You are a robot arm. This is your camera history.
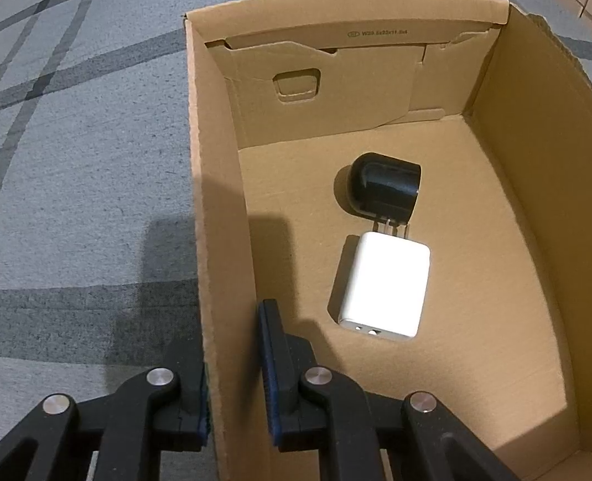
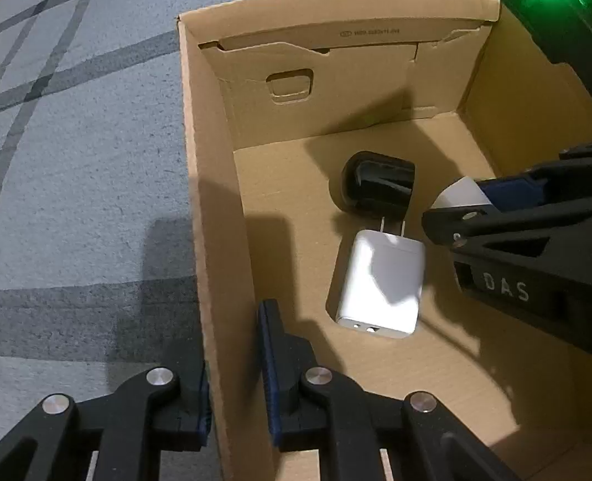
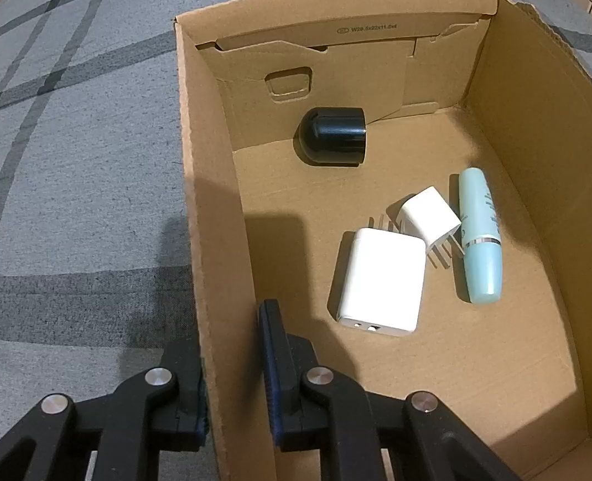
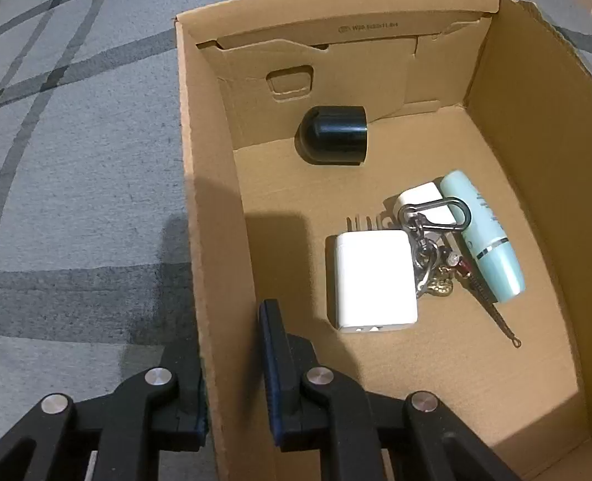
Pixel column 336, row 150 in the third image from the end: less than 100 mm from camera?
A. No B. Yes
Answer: A. No
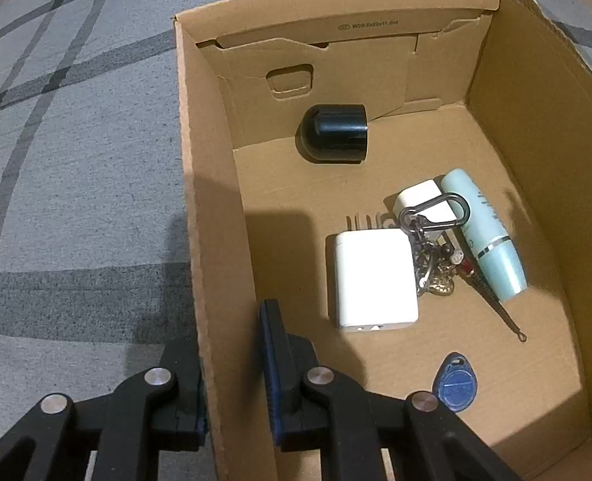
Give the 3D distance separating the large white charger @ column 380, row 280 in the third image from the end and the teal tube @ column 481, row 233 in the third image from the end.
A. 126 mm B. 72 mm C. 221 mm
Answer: B. 72 mm
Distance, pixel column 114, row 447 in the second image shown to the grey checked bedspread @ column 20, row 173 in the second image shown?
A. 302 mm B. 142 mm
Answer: A. 302 mm
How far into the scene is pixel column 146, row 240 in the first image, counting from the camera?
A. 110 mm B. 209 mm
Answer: B. 209 mm
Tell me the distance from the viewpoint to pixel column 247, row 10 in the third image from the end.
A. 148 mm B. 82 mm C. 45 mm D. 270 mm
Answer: A. 148 mm
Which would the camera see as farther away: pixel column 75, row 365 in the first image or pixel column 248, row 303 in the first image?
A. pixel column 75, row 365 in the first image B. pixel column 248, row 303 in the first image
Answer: A. pixel column 75, row 365 in the first image
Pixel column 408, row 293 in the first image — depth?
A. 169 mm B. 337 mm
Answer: A. 169 mm
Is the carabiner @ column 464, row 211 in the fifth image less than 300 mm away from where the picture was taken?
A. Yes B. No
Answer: A. Yes
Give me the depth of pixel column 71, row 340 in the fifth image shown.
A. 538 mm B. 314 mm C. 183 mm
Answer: C. 183 mm
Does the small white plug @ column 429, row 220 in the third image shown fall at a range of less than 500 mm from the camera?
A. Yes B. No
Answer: A. Yes
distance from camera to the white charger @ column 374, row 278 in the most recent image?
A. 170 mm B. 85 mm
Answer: A. 170 mm
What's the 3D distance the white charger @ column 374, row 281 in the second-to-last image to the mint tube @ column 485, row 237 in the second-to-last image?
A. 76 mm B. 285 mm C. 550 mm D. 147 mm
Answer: A. 76 mm
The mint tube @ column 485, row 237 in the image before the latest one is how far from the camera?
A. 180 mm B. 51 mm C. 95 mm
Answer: A. 180 mm
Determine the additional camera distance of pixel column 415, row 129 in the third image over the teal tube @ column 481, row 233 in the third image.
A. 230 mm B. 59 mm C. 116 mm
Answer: B. 59 mm
